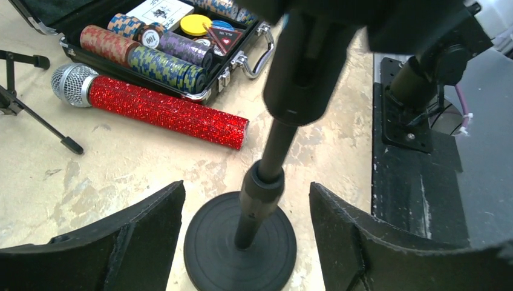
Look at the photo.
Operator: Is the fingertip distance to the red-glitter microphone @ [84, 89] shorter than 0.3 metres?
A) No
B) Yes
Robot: B) Yes
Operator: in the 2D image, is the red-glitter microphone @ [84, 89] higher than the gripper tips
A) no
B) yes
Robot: B) yes
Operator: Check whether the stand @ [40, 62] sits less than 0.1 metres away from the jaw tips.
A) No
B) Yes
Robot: A) No
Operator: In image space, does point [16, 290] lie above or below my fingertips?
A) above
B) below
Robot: B) below
